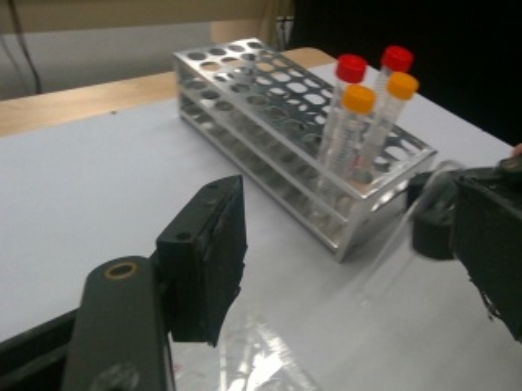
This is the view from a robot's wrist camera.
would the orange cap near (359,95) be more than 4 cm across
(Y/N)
N.
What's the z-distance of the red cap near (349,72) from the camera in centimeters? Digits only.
23.6
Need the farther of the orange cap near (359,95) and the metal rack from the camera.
metal rack
